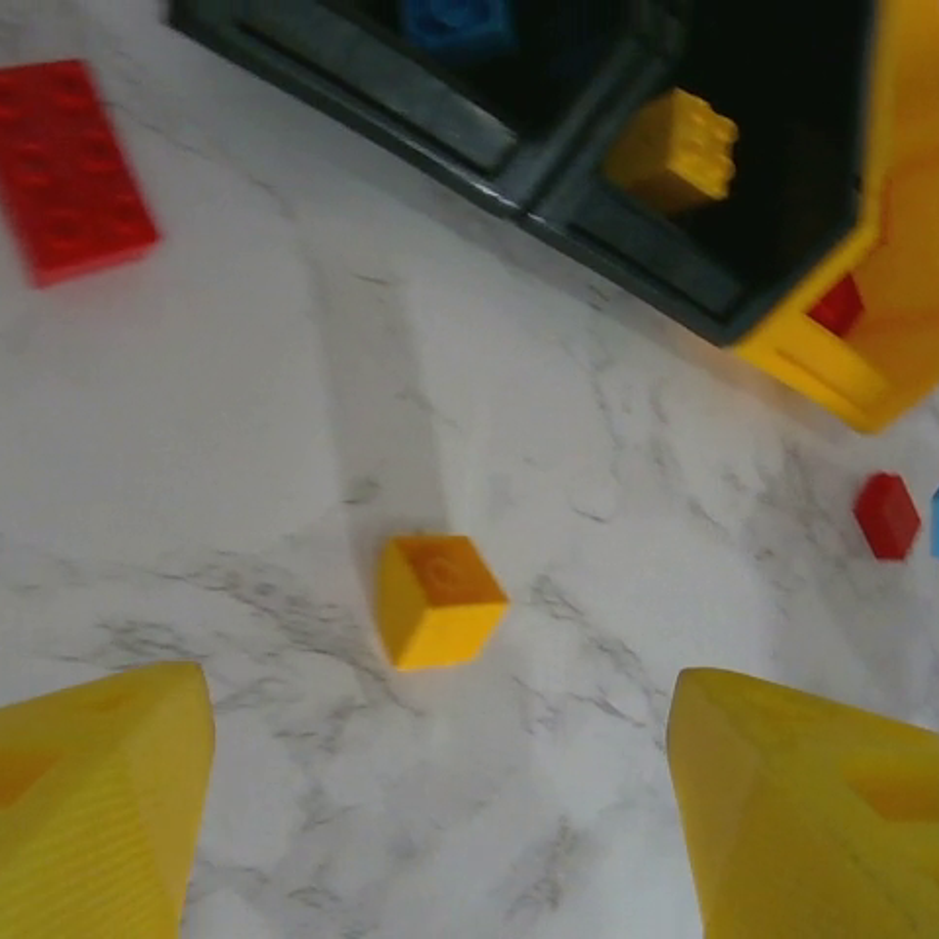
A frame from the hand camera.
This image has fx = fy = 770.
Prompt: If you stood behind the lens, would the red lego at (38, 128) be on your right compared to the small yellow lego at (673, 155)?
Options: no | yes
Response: no

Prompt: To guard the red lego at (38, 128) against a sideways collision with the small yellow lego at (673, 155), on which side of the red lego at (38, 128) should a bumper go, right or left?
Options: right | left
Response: right

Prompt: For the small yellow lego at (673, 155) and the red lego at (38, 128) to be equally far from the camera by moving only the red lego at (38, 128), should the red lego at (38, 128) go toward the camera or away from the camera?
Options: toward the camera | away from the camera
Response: away from the camera

